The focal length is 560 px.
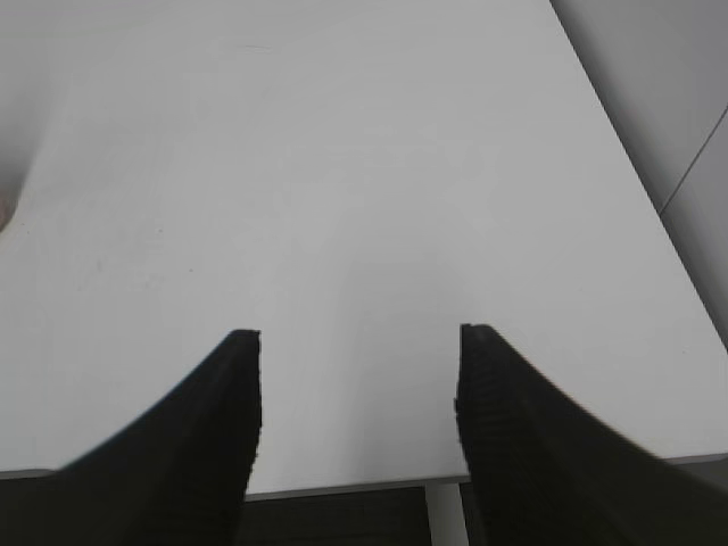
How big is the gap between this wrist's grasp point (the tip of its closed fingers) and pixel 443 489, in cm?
25.4

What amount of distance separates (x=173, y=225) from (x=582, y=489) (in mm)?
415

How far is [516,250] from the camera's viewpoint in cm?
41.9

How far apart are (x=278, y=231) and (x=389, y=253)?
8.9 cm

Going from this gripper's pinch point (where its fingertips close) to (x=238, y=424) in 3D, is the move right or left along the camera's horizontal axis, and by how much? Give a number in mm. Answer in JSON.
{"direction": "left", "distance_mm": 22}

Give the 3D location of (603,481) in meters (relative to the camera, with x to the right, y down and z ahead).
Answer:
(0.028, 0.027, 0.066)

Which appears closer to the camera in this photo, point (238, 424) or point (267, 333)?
point (238, 424)

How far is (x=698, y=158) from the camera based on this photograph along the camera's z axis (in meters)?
0.436

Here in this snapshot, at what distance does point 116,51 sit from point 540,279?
0.465 m

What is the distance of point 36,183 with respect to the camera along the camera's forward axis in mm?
465

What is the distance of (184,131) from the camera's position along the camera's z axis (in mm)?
498

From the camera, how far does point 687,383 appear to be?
1.177 ft

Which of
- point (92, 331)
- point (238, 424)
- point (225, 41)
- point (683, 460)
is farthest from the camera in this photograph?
point (225, 41)

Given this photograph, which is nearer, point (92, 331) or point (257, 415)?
point (257, 415)

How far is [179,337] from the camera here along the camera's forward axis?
1.250 ft

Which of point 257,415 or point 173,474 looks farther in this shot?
point 257,415

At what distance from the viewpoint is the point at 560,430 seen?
79 mm

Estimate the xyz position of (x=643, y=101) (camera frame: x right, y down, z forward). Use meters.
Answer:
(0.247, -0.134, 0.503)

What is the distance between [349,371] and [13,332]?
23.2cm

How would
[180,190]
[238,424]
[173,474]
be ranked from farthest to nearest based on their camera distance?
[180,190] > [238,424] > [173,474]

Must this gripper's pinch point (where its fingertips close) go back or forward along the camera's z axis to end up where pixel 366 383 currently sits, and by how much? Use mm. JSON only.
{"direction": "forward", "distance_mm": 239}

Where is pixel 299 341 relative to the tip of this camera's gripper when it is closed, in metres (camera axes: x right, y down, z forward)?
(-0.044, 0.035, 0.257)

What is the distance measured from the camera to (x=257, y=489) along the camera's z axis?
1.063 ft

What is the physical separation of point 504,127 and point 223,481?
45.4 cm

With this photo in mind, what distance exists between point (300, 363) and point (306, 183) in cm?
15.9

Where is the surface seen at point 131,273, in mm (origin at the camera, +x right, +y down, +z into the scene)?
(-173, 16, 412)

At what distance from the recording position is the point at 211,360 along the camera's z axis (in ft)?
0.332
